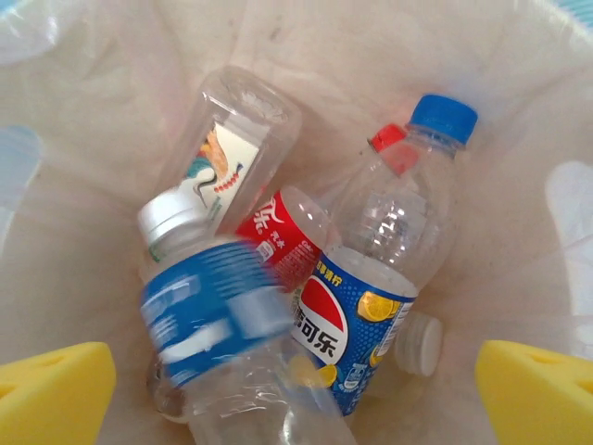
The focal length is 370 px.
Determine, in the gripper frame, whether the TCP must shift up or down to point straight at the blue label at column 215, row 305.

down

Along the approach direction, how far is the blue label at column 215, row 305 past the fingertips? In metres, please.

0.057 metres

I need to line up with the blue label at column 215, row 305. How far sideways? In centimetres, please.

left by 3.3 centimetres

